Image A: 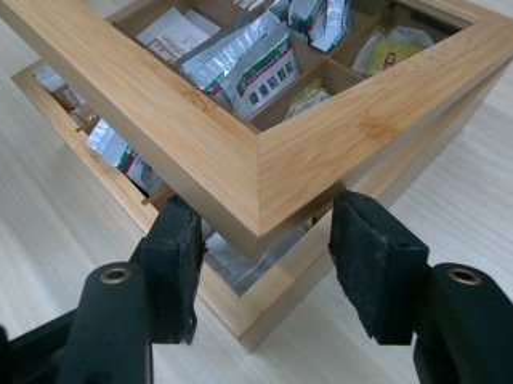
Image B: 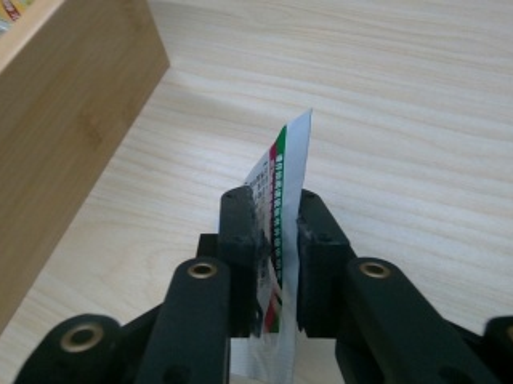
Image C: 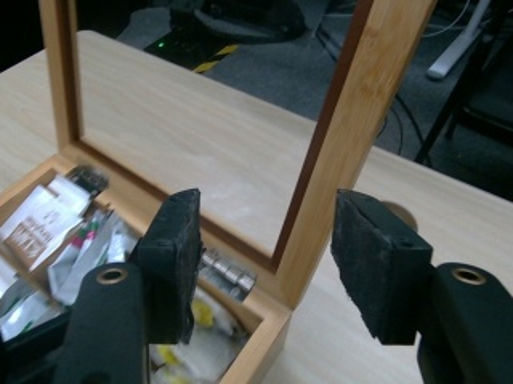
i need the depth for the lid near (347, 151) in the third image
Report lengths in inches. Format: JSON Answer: {"answer_in": 5.9}
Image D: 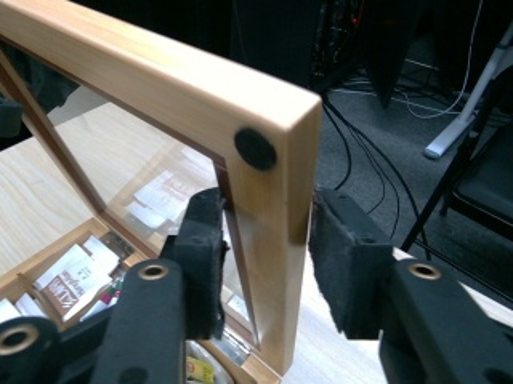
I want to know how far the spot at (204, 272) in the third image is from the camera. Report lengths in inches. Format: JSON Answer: {"answer_in": 8.6}
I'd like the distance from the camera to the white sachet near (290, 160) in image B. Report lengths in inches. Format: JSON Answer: {"answer_in": 3.2}
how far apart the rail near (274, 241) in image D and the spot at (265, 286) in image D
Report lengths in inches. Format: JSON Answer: {"answer_in": 2.2}
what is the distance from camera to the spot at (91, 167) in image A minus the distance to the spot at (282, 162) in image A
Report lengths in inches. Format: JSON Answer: {"answer_in": 3.8}
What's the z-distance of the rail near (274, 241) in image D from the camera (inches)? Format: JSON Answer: {"answer_in": 3.9}
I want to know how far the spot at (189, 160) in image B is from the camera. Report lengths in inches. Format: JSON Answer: {"answer_in": 7.1}
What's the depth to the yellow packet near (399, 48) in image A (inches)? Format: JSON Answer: {"answer_in": 9.3}
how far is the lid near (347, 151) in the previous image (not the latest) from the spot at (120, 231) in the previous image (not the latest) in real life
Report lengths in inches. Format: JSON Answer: {"answer_in": 6.3}
